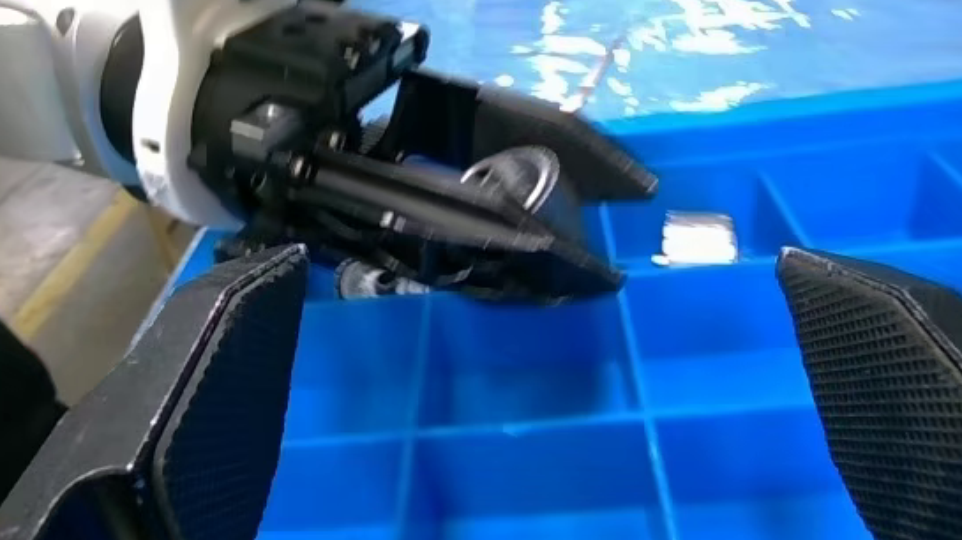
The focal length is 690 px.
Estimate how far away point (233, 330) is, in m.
0.075
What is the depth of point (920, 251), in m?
0.191
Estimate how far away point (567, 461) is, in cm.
16.4
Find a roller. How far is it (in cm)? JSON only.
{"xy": [696, 239], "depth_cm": 20.8}
